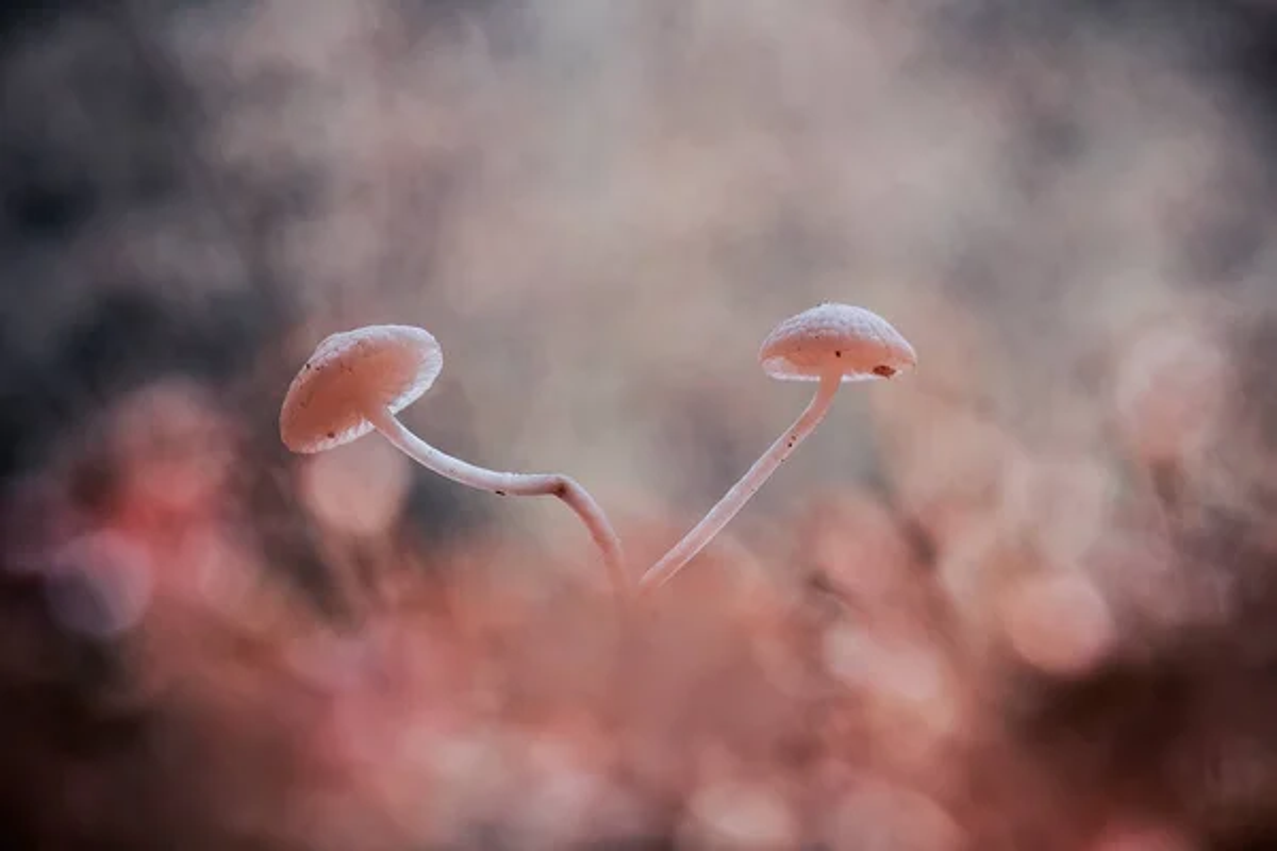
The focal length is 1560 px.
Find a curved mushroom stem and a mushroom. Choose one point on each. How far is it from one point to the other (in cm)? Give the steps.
Curved mushroom stem: pixel (511, 488), depth ≈ 8.3 cm
Mushroom: pixel (390, 386), depth ≈ 8.2 cm
Difference across the image ≈ 0.8 cm
Depth difference = 8.3 − 8.2 = 0.1 cm
Straight-line distance = √(difference across the image² + depth difference²) = √(0.8² + 0.1²) = 0.8 cm
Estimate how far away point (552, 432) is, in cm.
10.9
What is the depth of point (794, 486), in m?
0.104
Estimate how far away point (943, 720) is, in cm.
7.6
